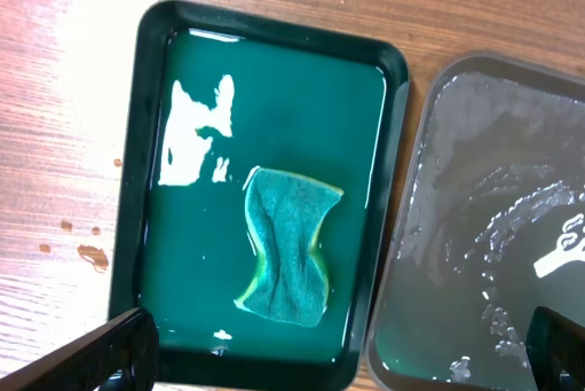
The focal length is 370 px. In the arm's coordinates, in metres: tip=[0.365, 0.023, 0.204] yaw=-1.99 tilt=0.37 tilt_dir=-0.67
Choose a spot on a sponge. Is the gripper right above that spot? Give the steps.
Sponge: pixel (290, 200)
Going straight down, the gripper lands at: (317, 218)
Gap right in the picture ≈ -0.020 m
Gap up in the picture ≈ 0.014 m
Picture right, in the arm's axes = (cos(yaw), sin(yaw)) = (cos(-1.99), sin(-1.99)) = (-0.407, -0.913)
Picture up, in the arm's axes = (-sin(yaw), cos(yaw)) = (0.913, -0.407)
Move = gap right × picture right + gap up × picture up = -0.020 × (-0.407, -0.913) + 0.014 × (0.913, -0.407) = (0.021, 0.013) m
Goal = tip + move = (0.365, 0.023) + (0.021, 0.013) = (0.386, 0.036) m
Length of the move = √(0.021² + 0.013²) = 0.025 m
Lined up (within 0.02 m)? 0.025 ≥ 0.02, so no
